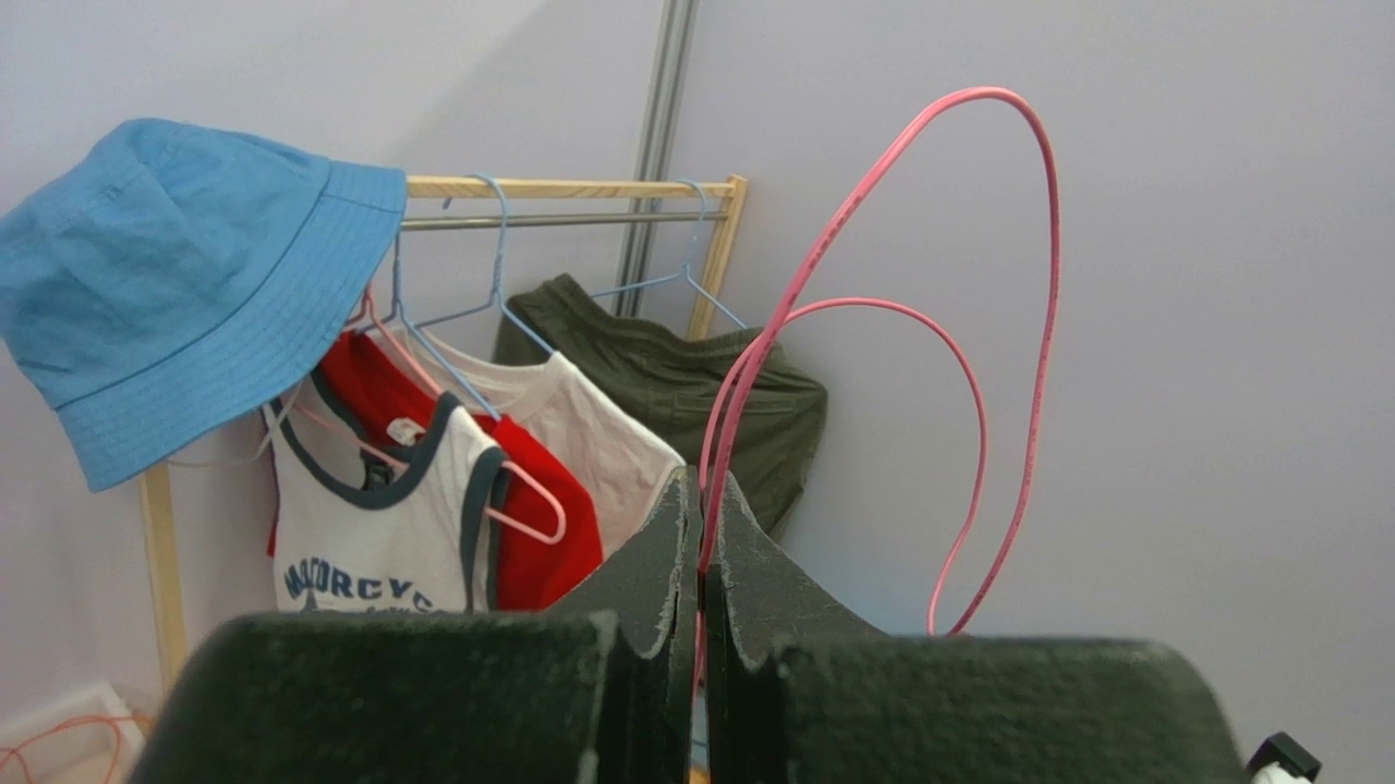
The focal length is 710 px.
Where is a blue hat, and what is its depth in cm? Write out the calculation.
Pixel: (191, 254)
Endpoints: (125, 123), (281, 390)
Size in the image = √((281 - 125)² + (390 - 123)²) = 309 px
Physical size ≈ 17.1 cm
Depth = focal length × physical size / size in the image = 710 × 17.1 / 309 = 39.3 cm
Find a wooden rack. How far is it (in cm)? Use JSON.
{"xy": [423, 186], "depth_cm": 52.5}
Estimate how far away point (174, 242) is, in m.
0.39
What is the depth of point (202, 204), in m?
0.40
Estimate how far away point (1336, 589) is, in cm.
58.4
